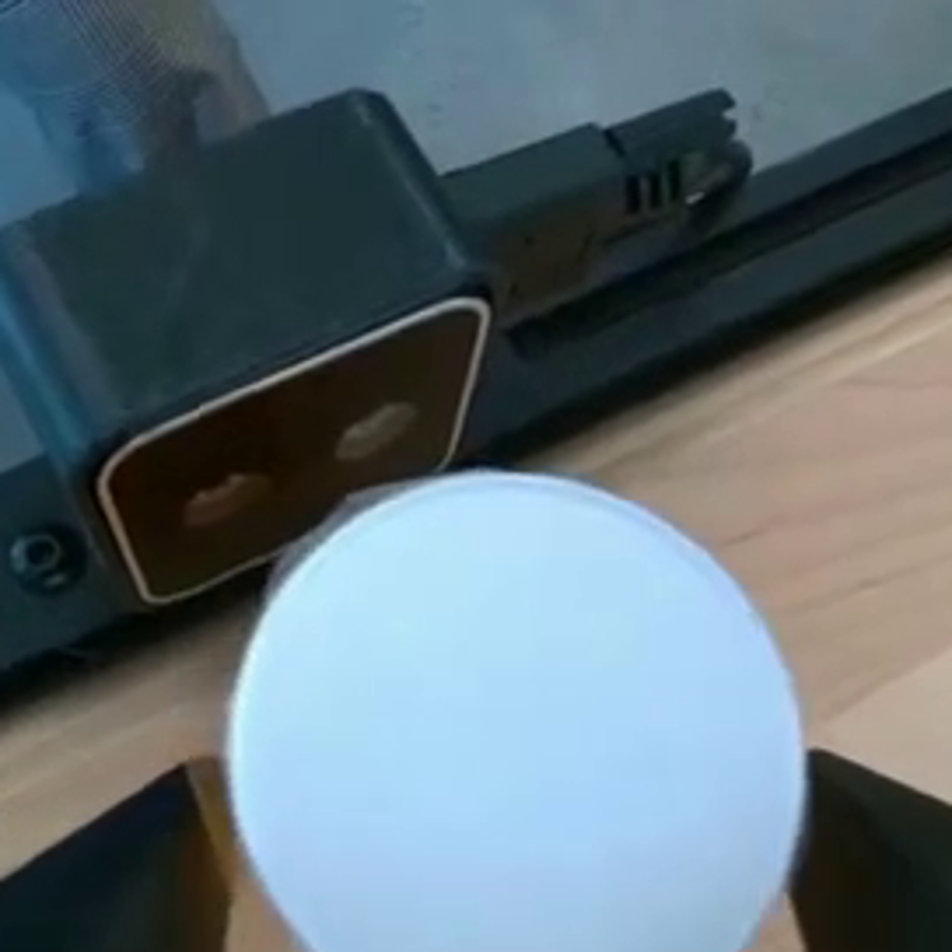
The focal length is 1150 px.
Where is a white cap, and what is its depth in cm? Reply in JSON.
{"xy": [519, 733], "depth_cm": 8.9}
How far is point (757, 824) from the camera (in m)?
0.088
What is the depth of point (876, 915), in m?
0.096
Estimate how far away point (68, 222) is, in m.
0.107
